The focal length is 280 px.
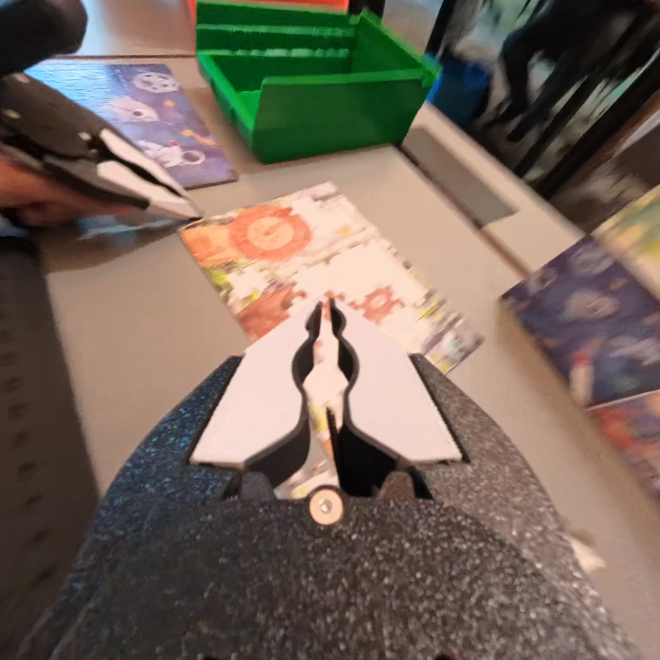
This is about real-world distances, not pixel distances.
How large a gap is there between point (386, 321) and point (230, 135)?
363 mm

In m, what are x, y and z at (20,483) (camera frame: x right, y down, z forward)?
(-0.195, 0.096, 0.174)

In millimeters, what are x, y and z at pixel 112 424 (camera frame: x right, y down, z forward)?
(-169, 73, 214)

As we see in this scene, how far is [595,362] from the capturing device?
28.0 cm

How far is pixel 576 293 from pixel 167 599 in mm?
379

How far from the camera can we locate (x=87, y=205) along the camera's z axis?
248mm

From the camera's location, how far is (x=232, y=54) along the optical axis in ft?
1.377

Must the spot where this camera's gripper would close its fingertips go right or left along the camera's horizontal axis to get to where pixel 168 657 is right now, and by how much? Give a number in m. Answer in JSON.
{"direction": "left", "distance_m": 0.020}

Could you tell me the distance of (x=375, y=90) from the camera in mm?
376

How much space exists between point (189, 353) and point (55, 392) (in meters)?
0.093

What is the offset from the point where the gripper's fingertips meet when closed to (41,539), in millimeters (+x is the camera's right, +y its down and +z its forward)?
(-171, 140, 12)

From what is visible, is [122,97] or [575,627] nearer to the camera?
[575,627]

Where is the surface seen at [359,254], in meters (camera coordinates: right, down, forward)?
(0.036, -0.094, 0.345)

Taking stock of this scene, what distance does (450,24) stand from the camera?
183.7 centimetres

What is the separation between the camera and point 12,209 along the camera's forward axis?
248mm

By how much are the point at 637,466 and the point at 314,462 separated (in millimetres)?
311

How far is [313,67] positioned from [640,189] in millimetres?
2775

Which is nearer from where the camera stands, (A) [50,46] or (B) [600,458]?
(A) [50,46]

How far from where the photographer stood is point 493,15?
2.651 metres

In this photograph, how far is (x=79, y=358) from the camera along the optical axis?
0.232m

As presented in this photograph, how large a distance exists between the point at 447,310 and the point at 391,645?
32.5 centimetres

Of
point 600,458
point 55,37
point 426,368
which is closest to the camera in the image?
point 426,368

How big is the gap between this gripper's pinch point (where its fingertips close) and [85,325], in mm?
235

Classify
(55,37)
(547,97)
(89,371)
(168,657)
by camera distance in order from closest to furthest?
1. (168,657)
2. (55,37)
3. (89,371)
4. (547,97)

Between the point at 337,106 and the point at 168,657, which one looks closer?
the point at 168,657

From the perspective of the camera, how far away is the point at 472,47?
2228 millimetres

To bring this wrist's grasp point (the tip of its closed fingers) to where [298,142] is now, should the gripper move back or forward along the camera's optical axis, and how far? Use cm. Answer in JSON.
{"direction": "forward", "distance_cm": 23.5}
